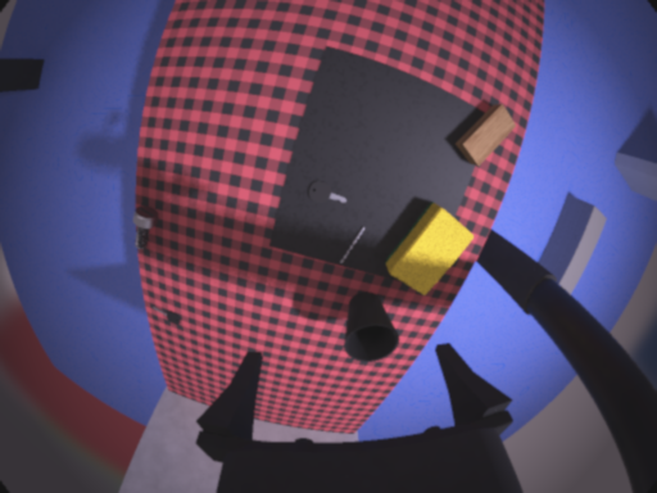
the sponge at pixel (429, 249) camera distance ... 28.4 centimeters
the sponge at pixel (429, 249) → the block at pixel (485, 135) length ... 15.8 centimeters
the block at pixel (485, 135) depth estimate ... 23.6 centimeters
